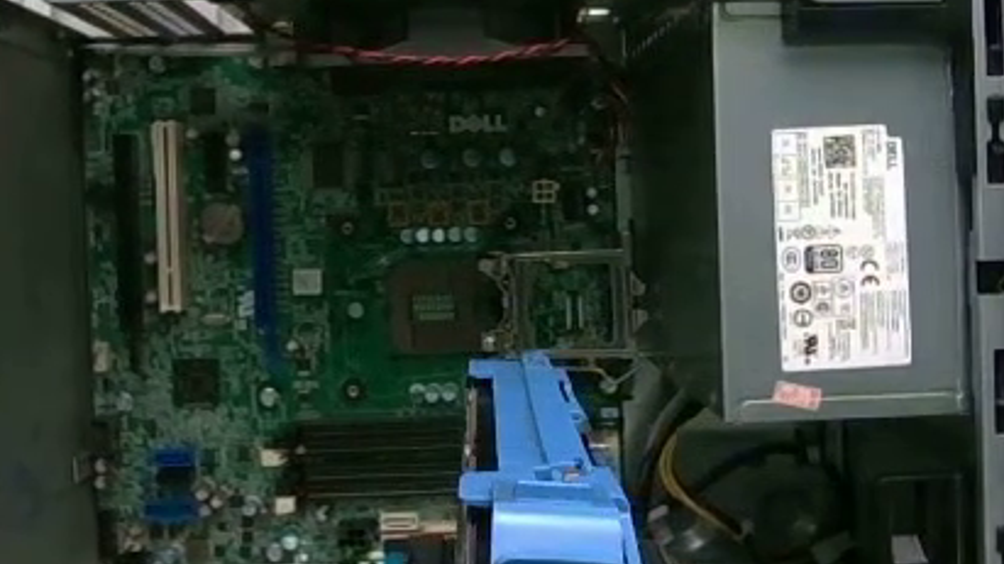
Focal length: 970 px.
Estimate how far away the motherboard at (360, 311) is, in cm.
44.3
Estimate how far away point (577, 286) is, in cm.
44.4
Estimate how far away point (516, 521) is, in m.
0.125
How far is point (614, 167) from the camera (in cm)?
44.7
